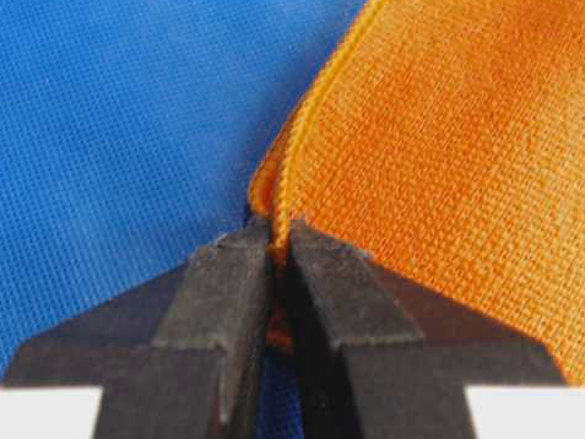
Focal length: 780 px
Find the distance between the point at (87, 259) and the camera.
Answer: ~6.2 inches.
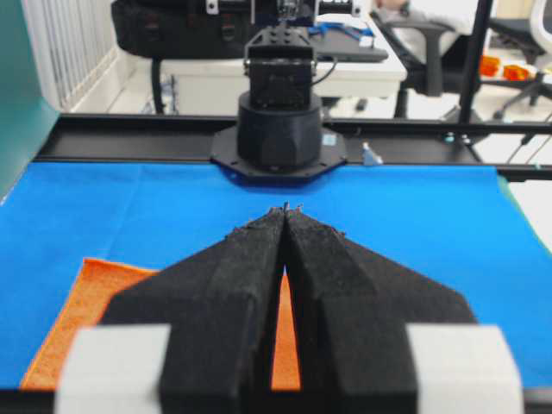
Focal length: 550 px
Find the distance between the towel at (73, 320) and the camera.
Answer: ~20.8 inches.
